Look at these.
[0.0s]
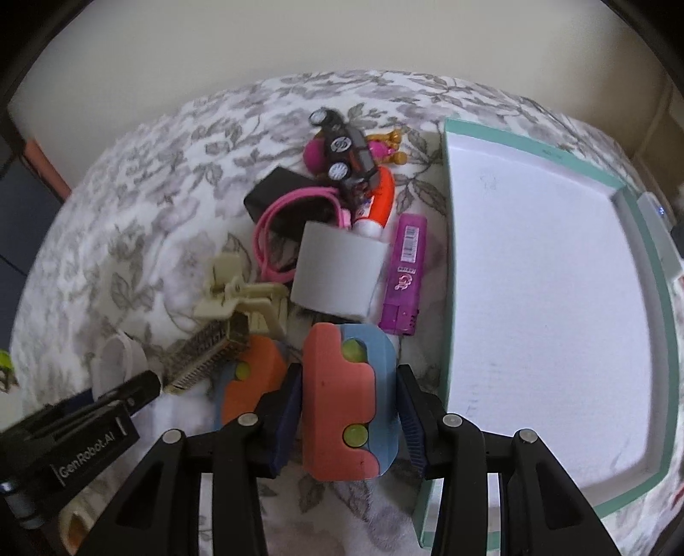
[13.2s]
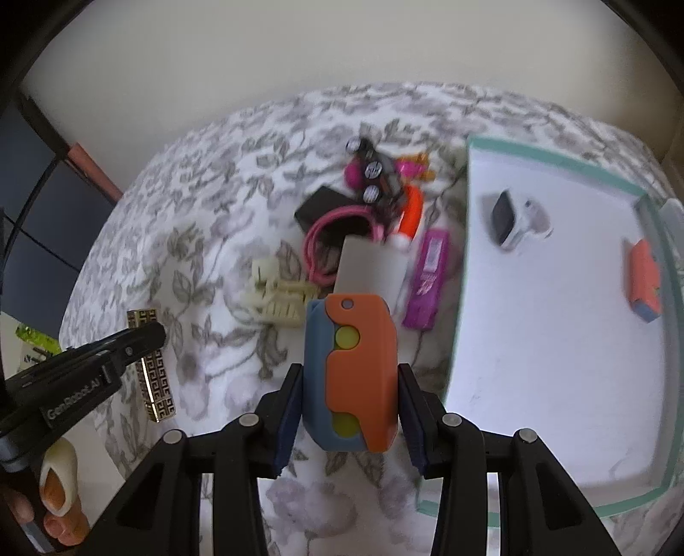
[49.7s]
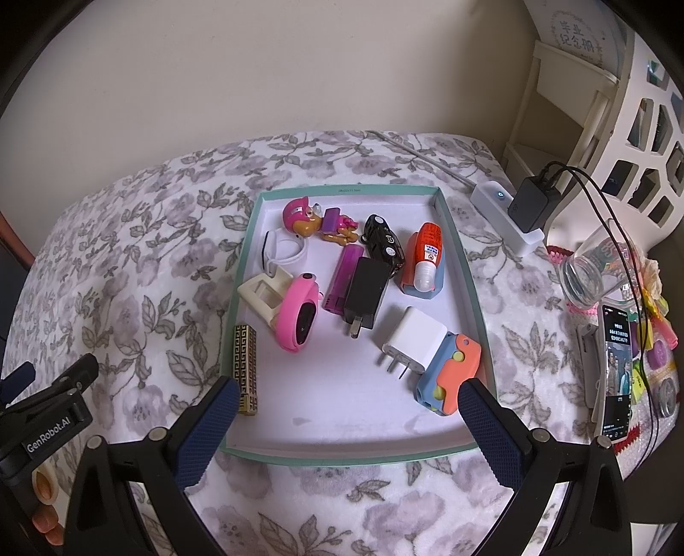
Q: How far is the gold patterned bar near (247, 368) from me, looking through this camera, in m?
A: 0.210 m
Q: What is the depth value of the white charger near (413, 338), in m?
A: 0.211 m
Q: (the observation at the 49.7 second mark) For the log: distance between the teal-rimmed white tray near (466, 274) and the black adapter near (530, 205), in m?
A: 0.128 m
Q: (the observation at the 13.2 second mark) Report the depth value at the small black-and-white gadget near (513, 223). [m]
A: 0.148 m
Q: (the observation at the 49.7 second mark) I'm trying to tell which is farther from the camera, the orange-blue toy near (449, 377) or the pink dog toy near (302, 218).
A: The pink dog toy
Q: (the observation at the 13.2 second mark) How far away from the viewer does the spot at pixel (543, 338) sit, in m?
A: 0.142 m
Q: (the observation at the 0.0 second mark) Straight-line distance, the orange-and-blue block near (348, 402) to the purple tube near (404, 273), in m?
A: 0.079 m
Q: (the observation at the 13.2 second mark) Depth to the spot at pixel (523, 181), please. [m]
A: 0.192 m
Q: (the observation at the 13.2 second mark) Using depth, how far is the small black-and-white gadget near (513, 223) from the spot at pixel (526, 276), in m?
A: 0.042 m
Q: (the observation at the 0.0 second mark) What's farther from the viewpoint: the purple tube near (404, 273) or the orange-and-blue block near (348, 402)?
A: The purple tube
